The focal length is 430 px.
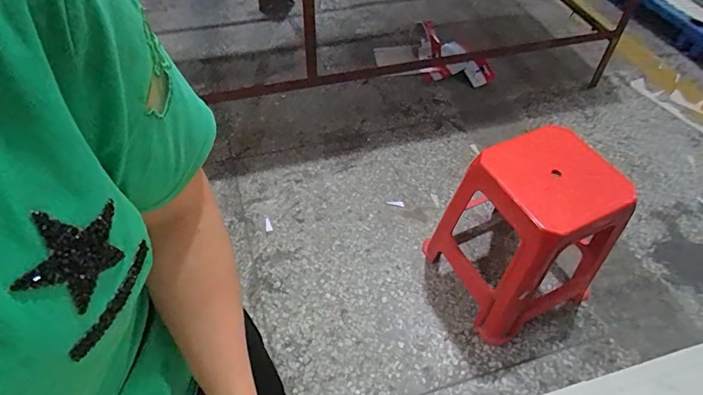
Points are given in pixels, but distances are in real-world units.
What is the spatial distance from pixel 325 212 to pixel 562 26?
5.289 feet

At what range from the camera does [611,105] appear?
6.034 feet

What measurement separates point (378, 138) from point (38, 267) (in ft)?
5.628

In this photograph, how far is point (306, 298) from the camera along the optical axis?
134.3 centimetres

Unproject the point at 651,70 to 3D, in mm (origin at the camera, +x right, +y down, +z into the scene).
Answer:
(1427, -605, 2021)

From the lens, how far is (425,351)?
1231 millimetres

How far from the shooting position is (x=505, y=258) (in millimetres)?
1402

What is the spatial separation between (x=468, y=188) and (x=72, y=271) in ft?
3.460

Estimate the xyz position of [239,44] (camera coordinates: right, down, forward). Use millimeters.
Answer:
(-657, -896, 2490)

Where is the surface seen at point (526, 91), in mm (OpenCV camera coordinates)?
(807, -489, 1957)

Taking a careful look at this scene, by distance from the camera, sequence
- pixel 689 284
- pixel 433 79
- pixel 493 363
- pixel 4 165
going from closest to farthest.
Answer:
pixel 4 165 < pixel 493 363 < pixel 689 284 < pixel 433 79

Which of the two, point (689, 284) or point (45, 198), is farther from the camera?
point (689, 284)

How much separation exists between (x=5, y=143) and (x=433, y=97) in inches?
78.28

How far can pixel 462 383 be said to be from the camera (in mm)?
1164

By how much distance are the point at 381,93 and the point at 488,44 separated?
61.1 centimetres

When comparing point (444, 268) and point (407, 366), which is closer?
point (407, 366)

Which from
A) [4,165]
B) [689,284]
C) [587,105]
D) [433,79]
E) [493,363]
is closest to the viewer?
[4,165]

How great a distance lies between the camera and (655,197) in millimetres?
1600

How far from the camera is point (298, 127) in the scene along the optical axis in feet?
6.135

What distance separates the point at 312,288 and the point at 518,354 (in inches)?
25.21

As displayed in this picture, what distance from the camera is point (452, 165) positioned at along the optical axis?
170.1 centimetres

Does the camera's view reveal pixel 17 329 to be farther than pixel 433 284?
No

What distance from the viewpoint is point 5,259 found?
168 millimetres
